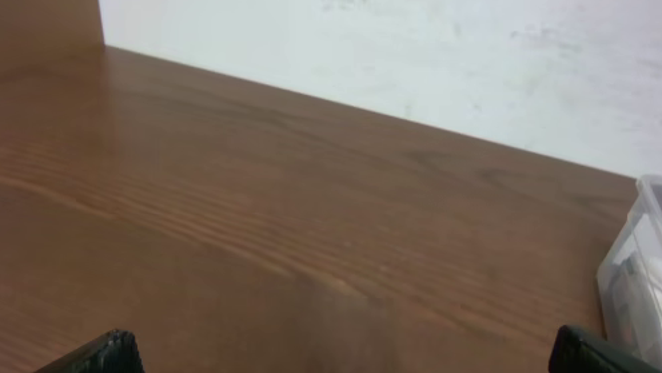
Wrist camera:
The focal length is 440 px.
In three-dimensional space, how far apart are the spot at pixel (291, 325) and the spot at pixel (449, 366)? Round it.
11cm
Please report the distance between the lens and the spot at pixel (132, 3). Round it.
65cm
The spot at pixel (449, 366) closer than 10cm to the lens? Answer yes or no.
no
